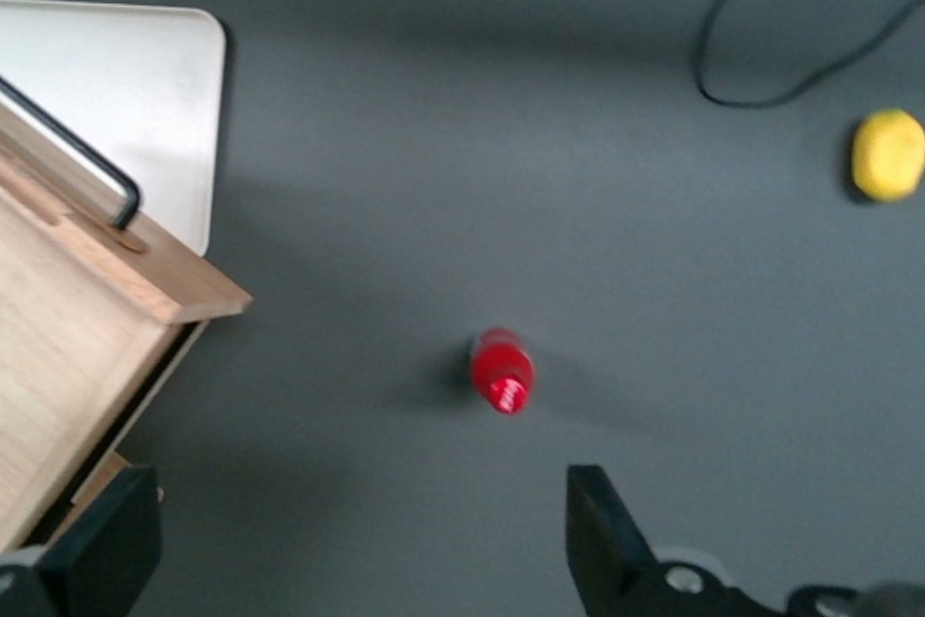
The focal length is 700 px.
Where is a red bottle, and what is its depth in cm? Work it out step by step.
Pixel: (501, 362)
Opposite edges: (472, 370), (533, 370)
Apparent span = 533 - 472 = 61 px
Actual span ≈ 4.9 cm
Depth = focal length · actual span / apparent span = 700 · 4.9 / 61 = 56.2 cm
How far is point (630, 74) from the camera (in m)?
0.67
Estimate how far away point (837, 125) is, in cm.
65.9
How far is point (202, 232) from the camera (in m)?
0.71
